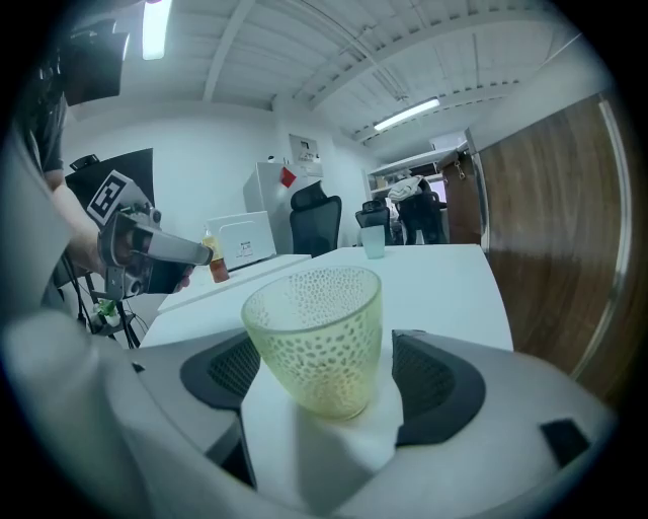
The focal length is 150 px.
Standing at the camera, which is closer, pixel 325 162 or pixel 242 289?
pixel 242 289

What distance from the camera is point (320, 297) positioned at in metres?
0.104

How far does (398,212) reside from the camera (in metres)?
1.637

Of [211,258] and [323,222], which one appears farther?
[323,222]

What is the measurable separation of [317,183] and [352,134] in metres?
3.047

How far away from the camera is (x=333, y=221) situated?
100.1cm

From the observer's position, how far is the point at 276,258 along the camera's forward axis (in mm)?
749

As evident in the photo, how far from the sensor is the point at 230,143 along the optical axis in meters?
1.375

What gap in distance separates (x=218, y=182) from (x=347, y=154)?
2504 mm

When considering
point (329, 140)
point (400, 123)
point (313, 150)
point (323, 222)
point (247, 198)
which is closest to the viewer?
point (323, 222)

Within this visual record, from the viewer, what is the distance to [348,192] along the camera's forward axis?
274.5 centimetres

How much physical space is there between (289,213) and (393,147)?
3374 millimetres

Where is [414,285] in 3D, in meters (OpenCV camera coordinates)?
(0.162, 0.051, 0.250)

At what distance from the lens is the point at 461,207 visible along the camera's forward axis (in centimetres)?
44.6

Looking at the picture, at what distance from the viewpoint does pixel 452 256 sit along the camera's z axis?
333mm

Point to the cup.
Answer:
(315, 334)

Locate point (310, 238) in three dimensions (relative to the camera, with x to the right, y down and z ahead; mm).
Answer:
(-110, -136, 1126)

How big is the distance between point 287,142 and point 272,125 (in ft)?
1.561
